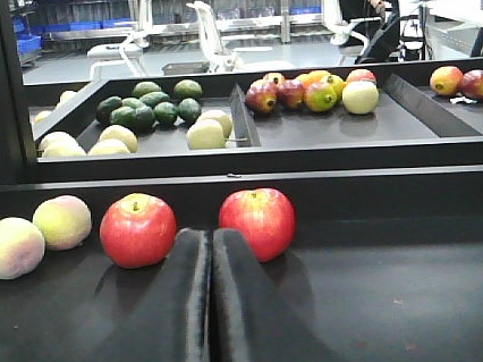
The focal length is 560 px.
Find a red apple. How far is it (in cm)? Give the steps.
Location: (262, 213)
Endpoints: (232, 193), (289, 243)
Size in pixels = sqrt((289 - 232)**2 + (243 - 193)**2) = 76 px
Physical size ~ 9.7 cm
Distance from the camera = focal length * physical size / size in pixels = 560 * 9.7 / 76 = 71.5 cm
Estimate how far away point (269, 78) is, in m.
1.48
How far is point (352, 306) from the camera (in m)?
0.61
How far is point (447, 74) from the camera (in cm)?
140.5
